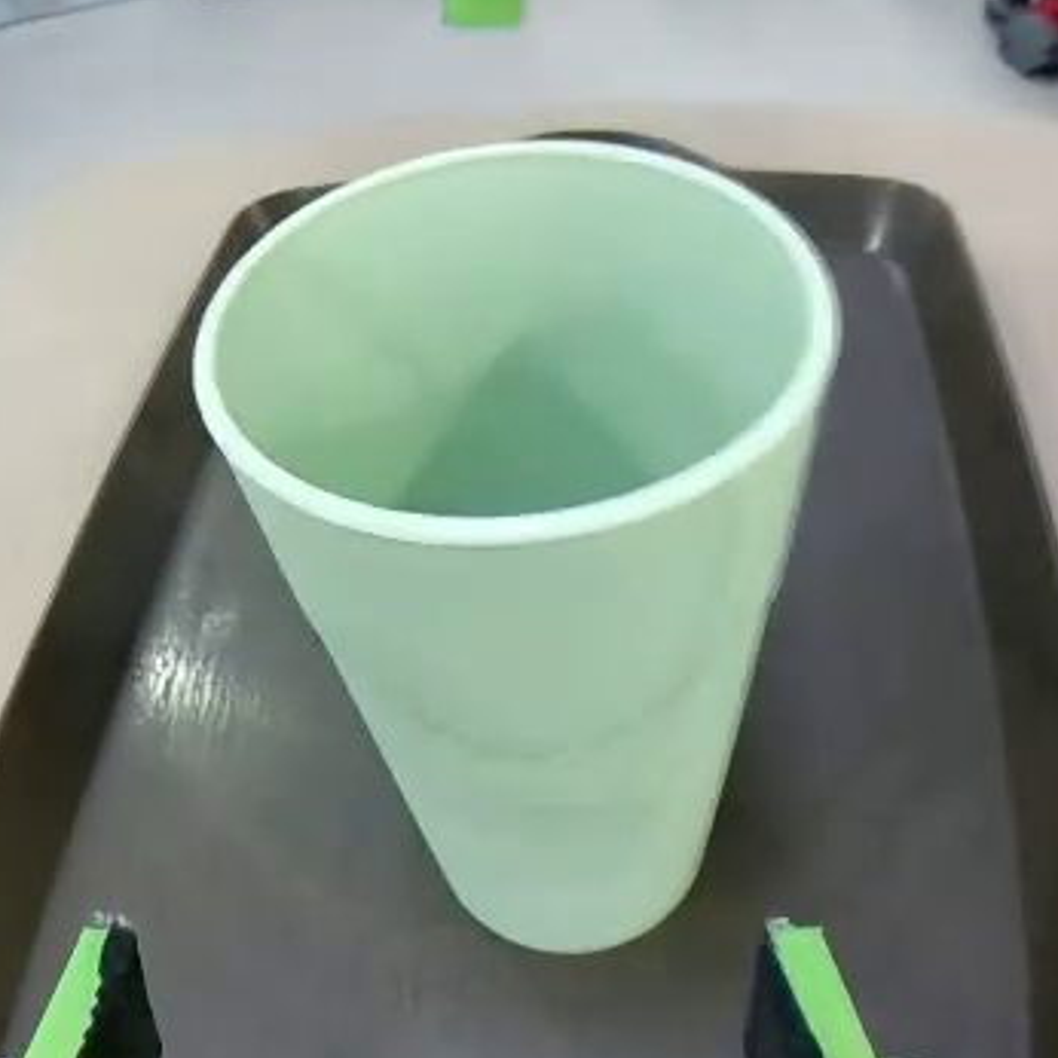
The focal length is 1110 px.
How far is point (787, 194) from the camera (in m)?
0.40
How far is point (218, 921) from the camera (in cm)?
27.2
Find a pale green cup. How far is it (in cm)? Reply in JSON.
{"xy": [515, 380], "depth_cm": 20.2}
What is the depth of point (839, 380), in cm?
35.6
